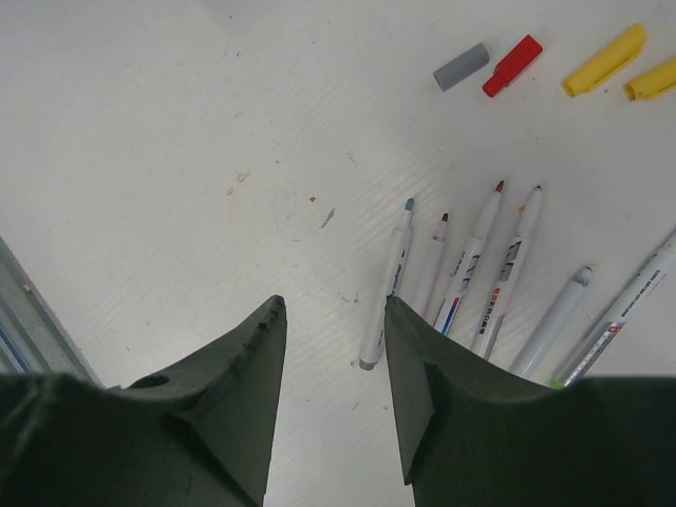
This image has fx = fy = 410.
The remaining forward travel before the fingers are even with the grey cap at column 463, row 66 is 6 in.
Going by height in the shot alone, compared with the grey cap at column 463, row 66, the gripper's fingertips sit lower.
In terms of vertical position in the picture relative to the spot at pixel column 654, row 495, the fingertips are further up.
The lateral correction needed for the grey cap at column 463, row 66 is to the right.
